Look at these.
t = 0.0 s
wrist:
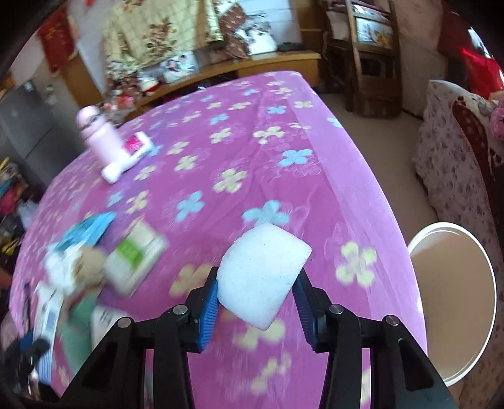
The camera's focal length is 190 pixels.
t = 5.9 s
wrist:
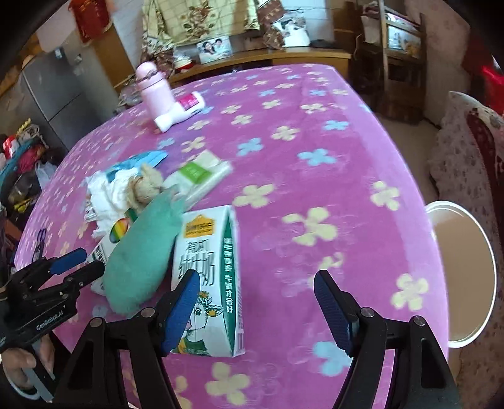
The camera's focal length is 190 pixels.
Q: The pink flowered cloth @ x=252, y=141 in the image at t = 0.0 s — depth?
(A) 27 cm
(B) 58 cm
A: A
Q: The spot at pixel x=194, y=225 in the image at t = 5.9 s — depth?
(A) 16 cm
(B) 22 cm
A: A
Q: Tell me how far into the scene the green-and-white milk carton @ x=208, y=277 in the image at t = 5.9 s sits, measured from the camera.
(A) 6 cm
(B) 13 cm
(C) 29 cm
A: B
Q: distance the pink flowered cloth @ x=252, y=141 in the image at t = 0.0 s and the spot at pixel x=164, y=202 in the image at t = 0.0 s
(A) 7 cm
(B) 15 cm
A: B
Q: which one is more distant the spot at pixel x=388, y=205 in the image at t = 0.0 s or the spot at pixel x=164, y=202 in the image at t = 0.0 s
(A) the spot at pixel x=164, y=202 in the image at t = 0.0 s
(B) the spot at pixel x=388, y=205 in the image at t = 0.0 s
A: A
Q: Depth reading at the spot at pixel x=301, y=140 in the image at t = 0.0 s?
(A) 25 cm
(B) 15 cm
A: A
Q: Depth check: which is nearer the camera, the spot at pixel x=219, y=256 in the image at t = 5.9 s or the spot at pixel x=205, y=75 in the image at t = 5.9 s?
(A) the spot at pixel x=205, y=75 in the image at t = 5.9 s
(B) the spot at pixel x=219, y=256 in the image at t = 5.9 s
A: B
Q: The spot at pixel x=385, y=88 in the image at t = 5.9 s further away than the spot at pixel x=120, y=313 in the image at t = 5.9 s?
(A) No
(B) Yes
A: B
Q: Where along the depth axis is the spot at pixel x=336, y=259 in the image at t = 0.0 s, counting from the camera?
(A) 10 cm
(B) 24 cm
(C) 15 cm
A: C
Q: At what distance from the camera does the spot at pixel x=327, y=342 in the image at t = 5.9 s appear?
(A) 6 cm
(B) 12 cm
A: B
